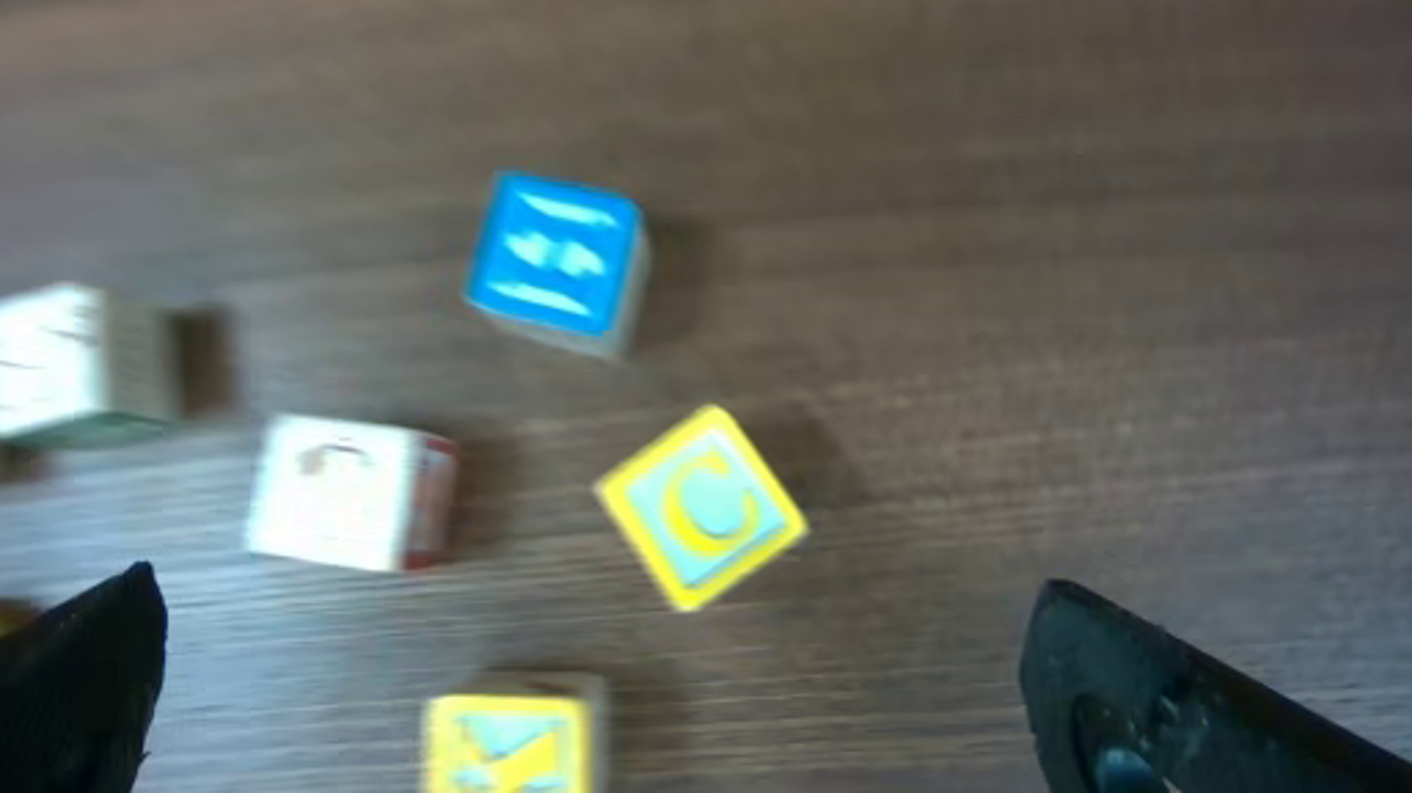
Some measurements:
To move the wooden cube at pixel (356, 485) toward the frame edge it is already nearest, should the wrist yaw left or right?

Right.

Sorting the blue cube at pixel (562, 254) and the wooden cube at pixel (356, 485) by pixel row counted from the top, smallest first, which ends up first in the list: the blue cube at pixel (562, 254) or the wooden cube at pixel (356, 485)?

The blue cube.

